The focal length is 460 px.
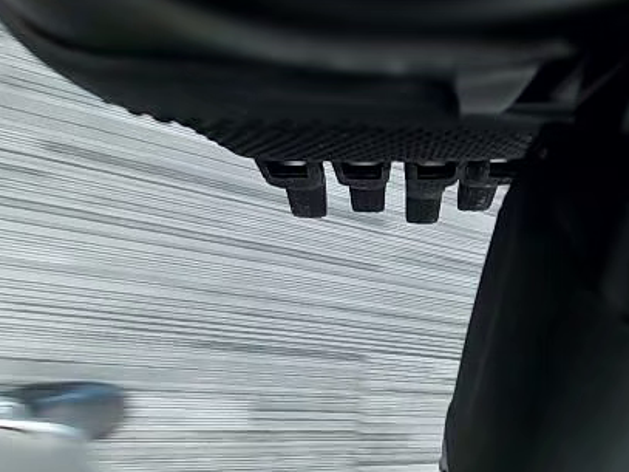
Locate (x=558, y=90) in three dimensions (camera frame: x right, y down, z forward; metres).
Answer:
(0.026, -0.016, 0.048)

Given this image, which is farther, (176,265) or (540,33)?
(176,265)

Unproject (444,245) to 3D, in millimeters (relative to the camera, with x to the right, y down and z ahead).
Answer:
(213, 14, 744)

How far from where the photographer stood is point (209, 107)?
64mm

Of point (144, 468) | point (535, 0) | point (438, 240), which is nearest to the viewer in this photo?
point (535, 0)

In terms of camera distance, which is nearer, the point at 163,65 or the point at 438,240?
the point at 163,65

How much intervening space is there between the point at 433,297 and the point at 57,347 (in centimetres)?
49.9

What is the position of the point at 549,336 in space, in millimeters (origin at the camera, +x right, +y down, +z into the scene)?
(25, 11, 46)

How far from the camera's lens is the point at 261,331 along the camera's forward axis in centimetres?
62.6

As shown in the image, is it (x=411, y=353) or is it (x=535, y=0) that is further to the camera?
(x=411, y=353)

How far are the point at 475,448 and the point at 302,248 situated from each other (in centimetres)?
60.8

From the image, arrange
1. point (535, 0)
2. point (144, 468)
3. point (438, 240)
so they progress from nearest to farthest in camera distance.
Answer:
1. point (535, 0)
2. point (144, 468)
3. point (438, 240)

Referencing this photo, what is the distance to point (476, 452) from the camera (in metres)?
0.055

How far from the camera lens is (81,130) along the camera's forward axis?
0.601m

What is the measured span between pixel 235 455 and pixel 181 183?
1.151ft

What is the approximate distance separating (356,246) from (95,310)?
0.338 meters

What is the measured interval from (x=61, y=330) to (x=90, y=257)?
0.282 feet

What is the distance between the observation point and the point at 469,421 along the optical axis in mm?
57

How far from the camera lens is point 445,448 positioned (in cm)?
6.9

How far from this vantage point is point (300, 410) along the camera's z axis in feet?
2.051

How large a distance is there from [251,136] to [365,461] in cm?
66.7

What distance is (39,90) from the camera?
59.6cm

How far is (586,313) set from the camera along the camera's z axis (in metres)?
0.043
